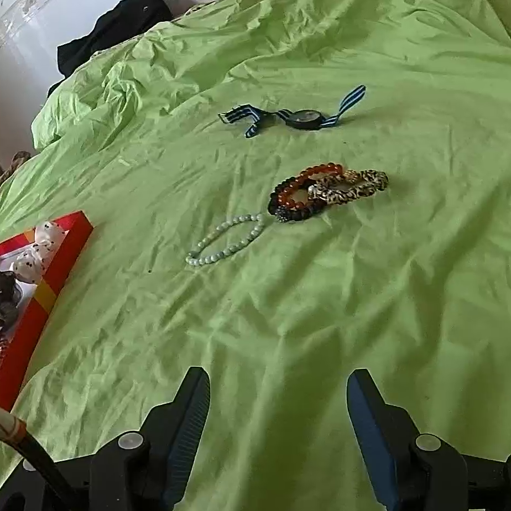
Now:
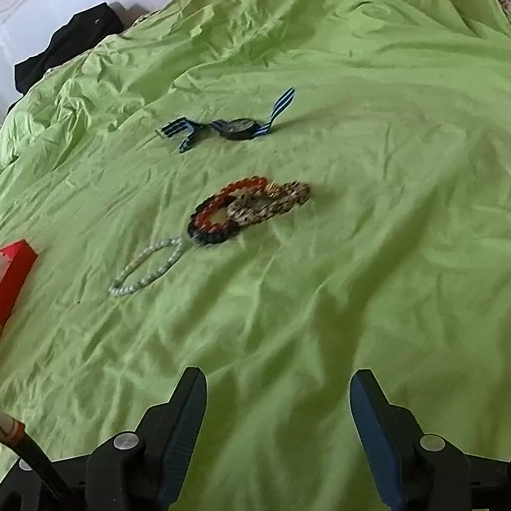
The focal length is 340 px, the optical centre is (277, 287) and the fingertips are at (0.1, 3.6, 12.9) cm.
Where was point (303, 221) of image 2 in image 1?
[381, 205]
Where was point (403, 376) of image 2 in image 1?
[485, 339]
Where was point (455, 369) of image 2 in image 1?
out of view
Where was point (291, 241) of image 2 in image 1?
[373, 222]
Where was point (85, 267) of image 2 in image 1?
[155, 238]
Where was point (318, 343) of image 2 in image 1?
[415, 307]
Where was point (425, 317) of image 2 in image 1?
[497, 290]
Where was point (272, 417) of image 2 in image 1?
[378, 370]
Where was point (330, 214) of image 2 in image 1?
[406, 201]
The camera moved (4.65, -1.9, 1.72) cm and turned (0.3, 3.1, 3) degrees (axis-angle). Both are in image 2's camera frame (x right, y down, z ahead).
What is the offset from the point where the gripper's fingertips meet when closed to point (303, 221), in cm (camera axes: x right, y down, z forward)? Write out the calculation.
In image 1: (381, 205)
Lens distortion: too large to triangulate
Estimated depth ~ 23.3 cm
Right of the camera = (x - centre x) * depth / focal length = (303 - 277) * 23.3 / 340 = 1.8 cm
Down from the camera = (y - centre y) * depth / focal length = (221 - 287) * 23.3 / 340 = -4.5 cm
Offset = (right, down, depth) - fingertips = (1.8, -4.5, 23.3) - (0.1, 3.6, 12.9) = (1.7, -8.1, 10.4) cm
Between the fingers? no
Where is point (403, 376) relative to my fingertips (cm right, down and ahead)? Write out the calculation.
In image 1: (485, 339)
Lens distortion: too large to triangulate
Estimated depth ~ 14.4 cm
Right of the camera ~ 5.8 cm
Down from the camera ~ 4.1 cm
Offset = (right, down, depth) - fingertips = (5.8, 4.1, 14.4) - (0.1, 3.6, 12.9) = (5.7, 0.5, 1.5) cm
Between the fingers? no
